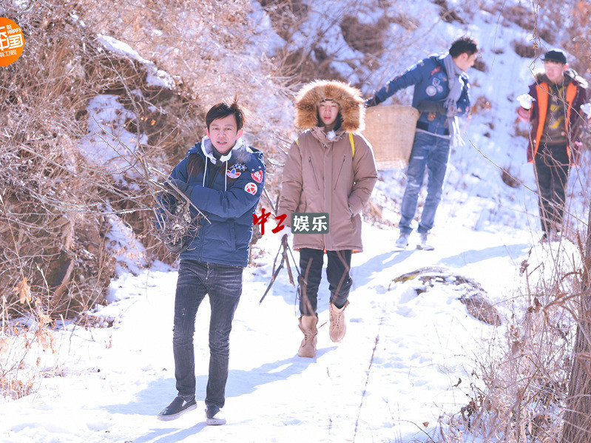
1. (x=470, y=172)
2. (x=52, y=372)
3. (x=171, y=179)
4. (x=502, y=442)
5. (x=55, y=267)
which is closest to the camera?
(x=502, y=442)

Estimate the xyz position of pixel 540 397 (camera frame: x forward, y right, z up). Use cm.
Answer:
(671, 133, -96)

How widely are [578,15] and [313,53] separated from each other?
10.7 meters

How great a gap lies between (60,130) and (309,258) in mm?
3250

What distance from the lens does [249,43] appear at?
75.1 ft

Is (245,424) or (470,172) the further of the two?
(470,172)

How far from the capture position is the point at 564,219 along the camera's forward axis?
25.0ft

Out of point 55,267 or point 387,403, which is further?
point 55,267

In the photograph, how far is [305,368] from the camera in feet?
30.8

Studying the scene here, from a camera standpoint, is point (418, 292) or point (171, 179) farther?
point (418, 292)

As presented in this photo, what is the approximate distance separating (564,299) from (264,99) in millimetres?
12882

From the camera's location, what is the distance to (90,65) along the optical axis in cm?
1315

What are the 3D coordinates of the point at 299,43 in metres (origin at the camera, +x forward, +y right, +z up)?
(26.22, 0.08, 3.80)

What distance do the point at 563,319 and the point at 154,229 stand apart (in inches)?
135

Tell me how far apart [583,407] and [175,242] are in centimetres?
274

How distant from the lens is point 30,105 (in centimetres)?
1153

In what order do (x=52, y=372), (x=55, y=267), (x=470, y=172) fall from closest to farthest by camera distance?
1. (x=52, y=372)
2. (x=55, y=267)
3. (x=470, y=172)

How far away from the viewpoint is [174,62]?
15.5 m

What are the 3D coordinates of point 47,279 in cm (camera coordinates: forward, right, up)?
(1159, -234, -54)

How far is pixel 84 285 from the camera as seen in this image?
39.7 feet

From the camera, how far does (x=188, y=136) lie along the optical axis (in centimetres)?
1495

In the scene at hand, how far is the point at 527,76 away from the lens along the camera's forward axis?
34.4 metres

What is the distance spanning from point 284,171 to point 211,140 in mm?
2659
